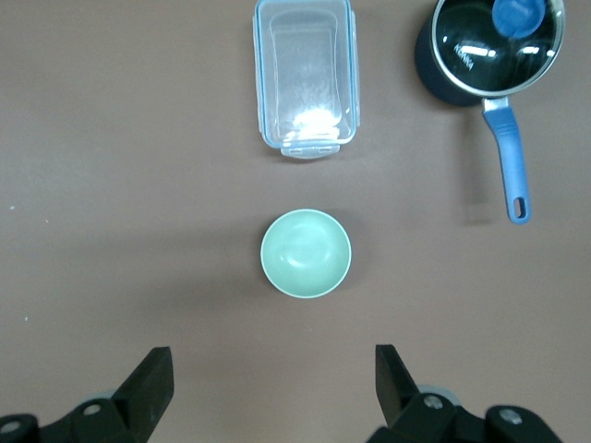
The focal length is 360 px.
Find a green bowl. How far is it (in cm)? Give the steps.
Position in the image: (305, 254)
Opposite edges: (260, 253), (351, 253)
Span in pixels = 351 − 260 = 91 px
Physical span ≈ 13.7 cm
Depth = focal length × physical span ÷ span in pixels = 360 × 13.7 ÷ 91 = 54.2 cm
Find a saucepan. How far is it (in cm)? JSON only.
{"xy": [488, 46], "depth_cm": 48.6}
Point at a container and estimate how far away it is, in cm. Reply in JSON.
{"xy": [305, 77], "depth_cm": 52.3}
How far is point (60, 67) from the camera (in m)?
0.547
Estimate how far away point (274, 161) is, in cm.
56.2
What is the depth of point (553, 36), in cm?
46.5
